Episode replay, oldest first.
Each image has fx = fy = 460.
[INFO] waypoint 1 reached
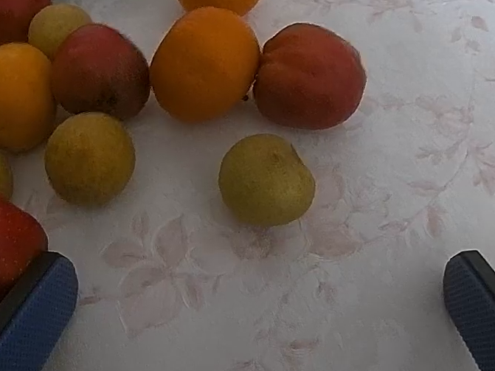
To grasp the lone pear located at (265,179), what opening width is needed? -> 2.3 cm
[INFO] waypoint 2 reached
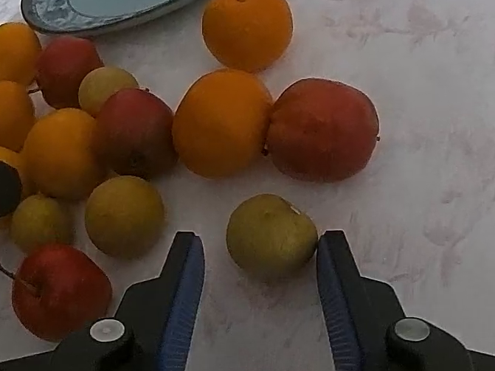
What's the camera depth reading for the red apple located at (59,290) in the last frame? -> 11.5 cm
